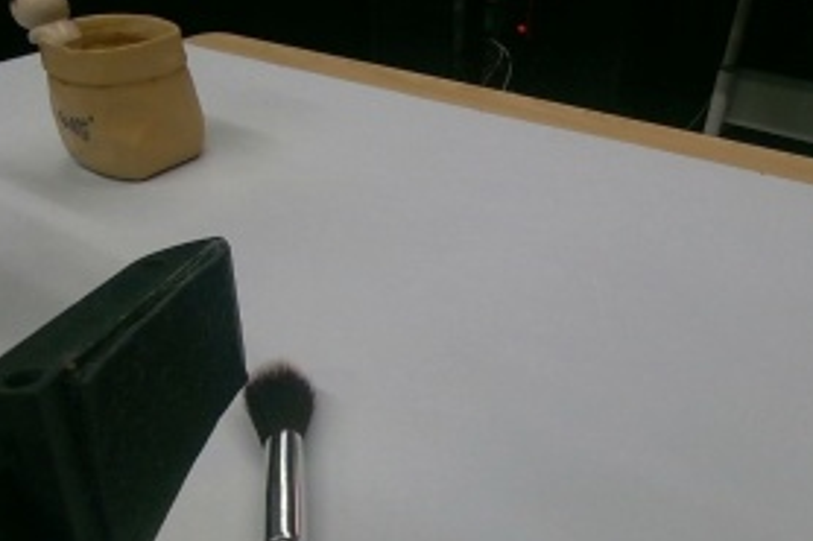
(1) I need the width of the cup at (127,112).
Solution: Close to 7.6 centimeters.
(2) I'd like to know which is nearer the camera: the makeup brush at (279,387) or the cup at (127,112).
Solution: The makeup brush is nearer the lens.
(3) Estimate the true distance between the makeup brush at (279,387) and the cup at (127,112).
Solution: Estimated: 22.2 centimeters.
